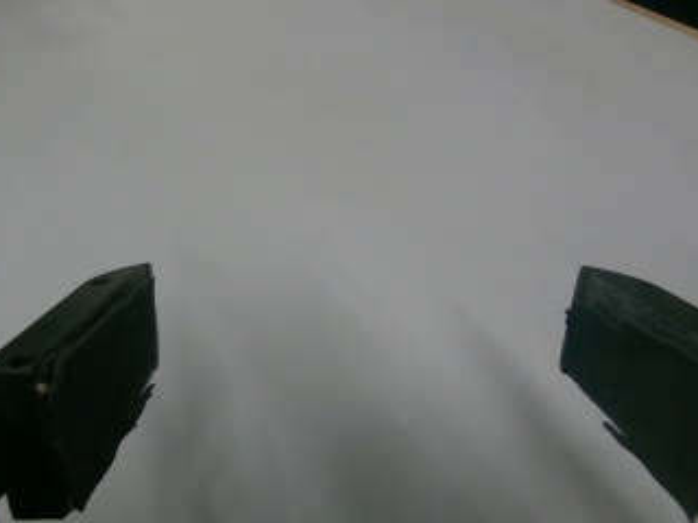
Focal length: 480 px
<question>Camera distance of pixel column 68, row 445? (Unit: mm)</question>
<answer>61 mm.</answer>
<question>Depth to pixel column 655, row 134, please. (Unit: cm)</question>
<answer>Roughly 26 cm.</answer>
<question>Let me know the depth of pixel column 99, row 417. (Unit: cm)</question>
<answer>I'd estimate 7 cm.</answer>
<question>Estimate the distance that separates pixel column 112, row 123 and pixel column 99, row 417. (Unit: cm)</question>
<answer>That's roughly 16 cm.</answer>
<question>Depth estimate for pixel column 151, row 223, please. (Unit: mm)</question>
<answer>The camera is 161 mm from pixel column 151, row 223.</answer>
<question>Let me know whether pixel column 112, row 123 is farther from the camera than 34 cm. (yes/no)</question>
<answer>No.</answer>
